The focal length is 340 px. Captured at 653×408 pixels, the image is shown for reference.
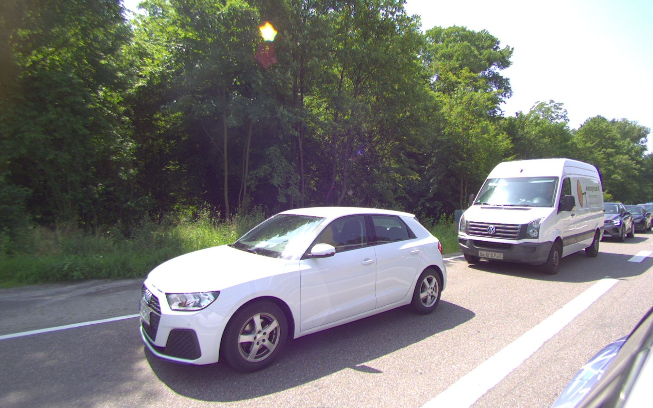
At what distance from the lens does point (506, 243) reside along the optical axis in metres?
7.19

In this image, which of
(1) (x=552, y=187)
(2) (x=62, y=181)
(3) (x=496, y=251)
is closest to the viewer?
(3) (x=496, y=251)

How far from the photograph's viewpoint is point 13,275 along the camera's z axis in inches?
241

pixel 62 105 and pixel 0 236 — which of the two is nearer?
pixel 0 236

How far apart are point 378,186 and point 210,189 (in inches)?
414

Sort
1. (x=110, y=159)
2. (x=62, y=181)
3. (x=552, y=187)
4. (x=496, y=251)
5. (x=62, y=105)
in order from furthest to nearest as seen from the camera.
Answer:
(x=110, y=159) > (x=62, y=181) > (x=62, y=105) > (x=552, y=187) > (x=496, y=251)

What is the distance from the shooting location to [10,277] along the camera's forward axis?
610cm

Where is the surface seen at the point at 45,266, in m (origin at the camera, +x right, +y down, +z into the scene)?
(-5.13, 1.18, 6.26)

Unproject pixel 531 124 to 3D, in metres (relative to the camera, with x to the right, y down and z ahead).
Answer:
(23.39, -8.09, 37.67)

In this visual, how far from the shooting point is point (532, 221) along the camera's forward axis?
6.86 metres

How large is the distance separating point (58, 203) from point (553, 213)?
13.1 meters

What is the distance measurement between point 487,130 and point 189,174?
23442mm

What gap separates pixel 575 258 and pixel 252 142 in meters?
13.4

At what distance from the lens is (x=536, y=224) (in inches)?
273

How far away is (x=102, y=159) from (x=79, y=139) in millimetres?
2108

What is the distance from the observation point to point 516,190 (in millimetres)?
9015

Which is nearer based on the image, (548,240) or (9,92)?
(548,240)

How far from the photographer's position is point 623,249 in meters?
10.7

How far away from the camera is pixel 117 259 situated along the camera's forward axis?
21.9ft

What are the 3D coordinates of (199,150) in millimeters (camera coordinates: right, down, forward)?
(-6205, -2406, 17094)

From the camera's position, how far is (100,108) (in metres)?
10.9

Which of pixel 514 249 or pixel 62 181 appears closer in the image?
pixel 514 249

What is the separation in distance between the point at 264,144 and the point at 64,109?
8.55 metres
